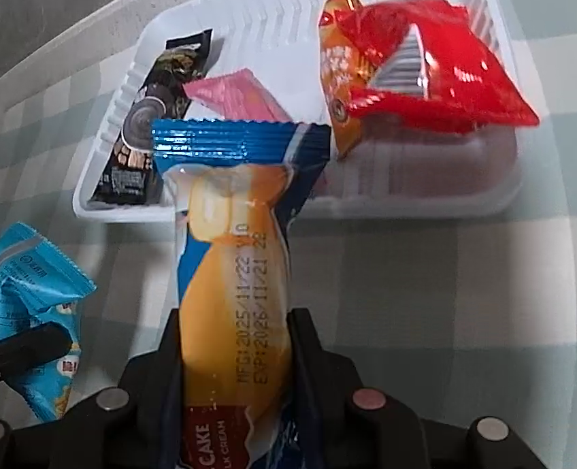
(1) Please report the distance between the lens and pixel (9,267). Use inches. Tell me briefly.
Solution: Pixel (9,267) appears at a camera distance of 6.4 inches.
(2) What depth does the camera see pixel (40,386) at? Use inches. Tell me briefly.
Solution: From the viewpoint of this photo, pixel (40,386) is 6.6 inches away.
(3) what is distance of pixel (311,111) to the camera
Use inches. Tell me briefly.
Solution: From where the picture was taken, pixel (311,111) is about 9.3 inches away.
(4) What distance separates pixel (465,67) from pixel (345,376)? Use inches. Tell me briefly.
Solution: distance from pixel (465,67) to pixel (345,376) is roughly 4.6 inches
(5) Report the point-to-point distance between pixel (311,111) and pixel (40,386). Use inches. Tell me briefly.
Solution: Measured point to point, pixel (311,111) and pixel (40,386) are 8.3 inches apart.
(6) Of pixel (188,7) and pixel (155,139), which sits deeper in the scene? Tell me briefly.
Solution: Comparing pixel (155,139) and pixel (188,7), the more distant object is pixel (188,7).
